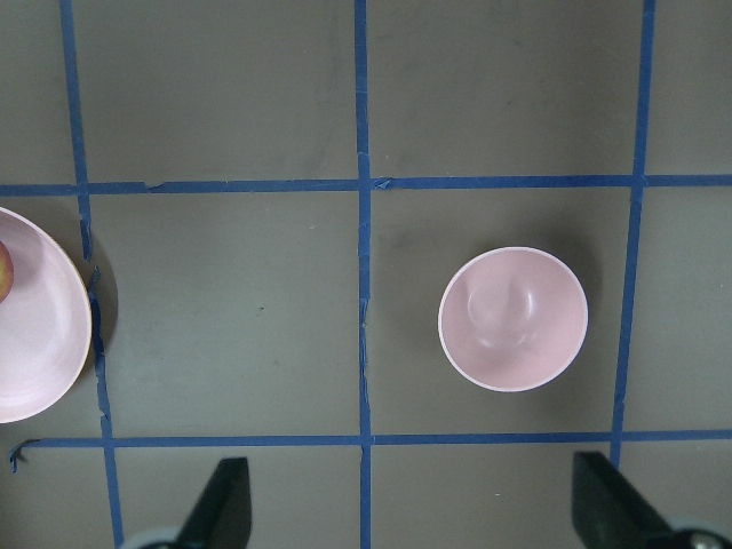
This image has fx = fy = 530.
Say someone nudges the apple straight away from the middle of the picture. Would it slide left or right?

Left.

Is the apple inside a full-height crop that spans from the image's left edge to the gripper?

Yes.

